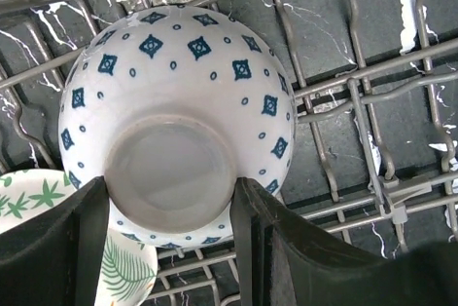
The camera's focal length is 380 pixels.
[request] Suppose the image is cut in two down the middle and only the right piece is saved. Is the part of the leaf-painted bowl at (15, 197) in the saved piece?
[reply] No.
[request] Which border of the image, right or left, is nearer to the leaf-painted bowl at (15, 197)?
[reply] Left.
